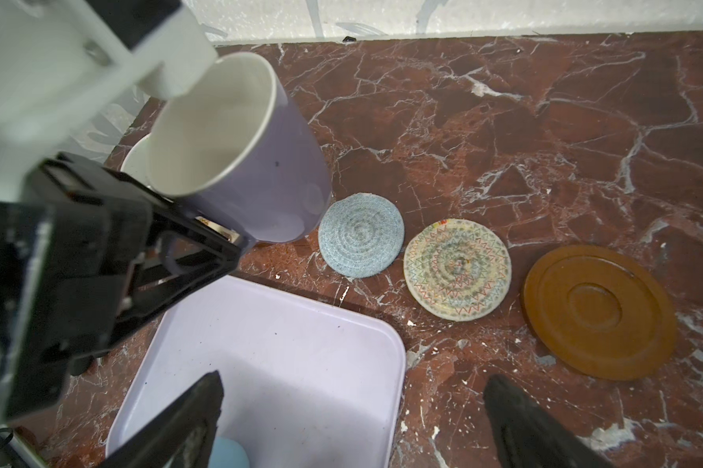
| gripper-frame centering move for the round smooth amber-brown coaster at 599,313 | Right: 0.225m and down: 0.078m. |
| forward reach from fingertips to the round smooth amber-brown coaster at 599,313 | 0.117m. |
